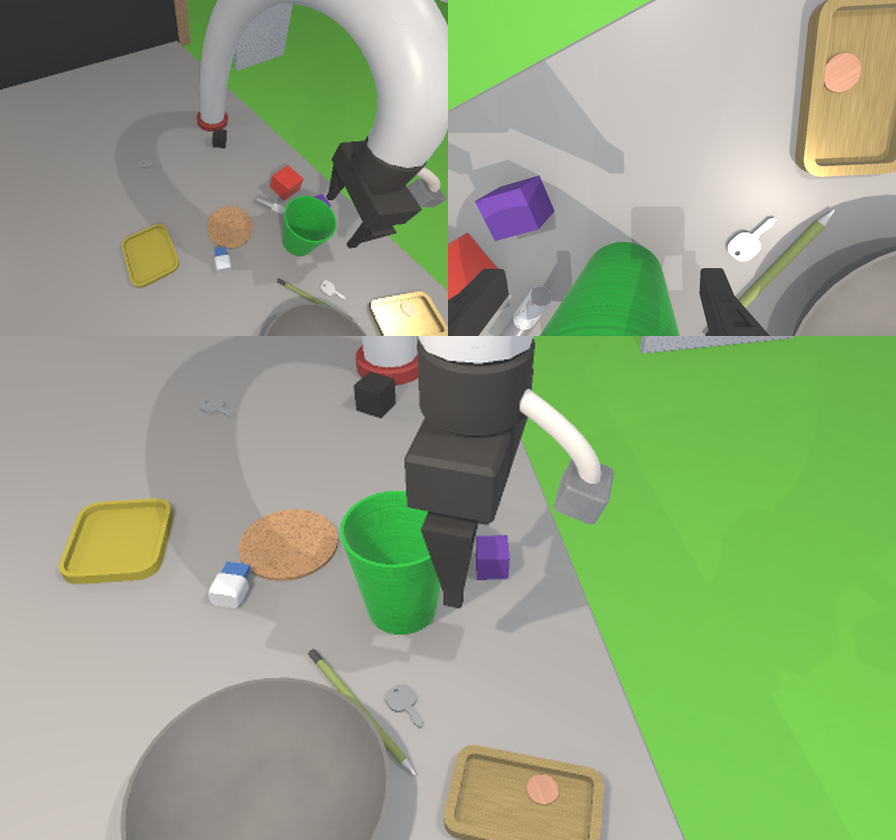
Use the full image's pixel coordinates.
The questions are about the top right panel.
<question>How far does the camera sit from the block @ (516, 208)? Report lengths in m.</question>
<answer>The camera is 0.153 m from the block @ (516, 208).</answer>
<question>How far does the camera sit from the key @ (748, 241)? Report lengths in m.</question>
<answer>The camera is 0.200 m from the key @ (748, 241).</answer>
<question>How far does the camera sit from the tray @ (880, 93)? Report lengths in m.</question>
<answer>The camera is 0.178 m from the tray @ (880, 93).</answer>
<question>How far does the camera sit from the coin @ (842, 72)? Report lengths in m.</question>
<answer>The camera is 0.170 m from the coin @ (842, 72).</answer>
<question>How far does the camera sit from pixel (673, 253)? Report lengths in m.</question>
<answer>The camera is 0.202 m from pixel (673, 253).</answer>
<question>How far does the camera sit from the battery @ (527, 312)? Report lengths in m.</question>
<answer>The camera is 0.185 m from the battery @ (527, 312).</answer>
